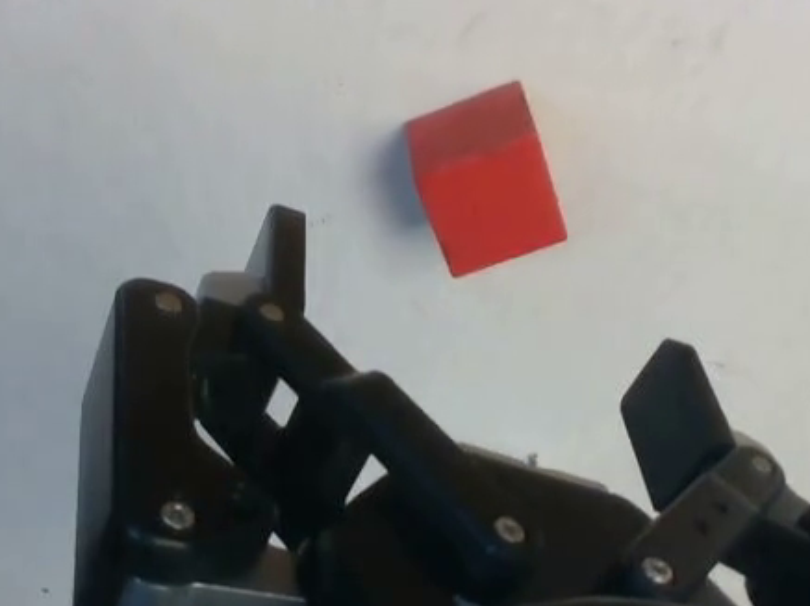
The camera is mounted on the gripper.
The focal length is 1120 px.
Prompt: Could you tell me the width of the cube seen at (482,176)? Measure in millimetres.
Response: Roughly 49mm

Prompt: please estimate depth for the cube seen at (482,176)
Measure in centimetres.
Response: Roughly 43.2cm

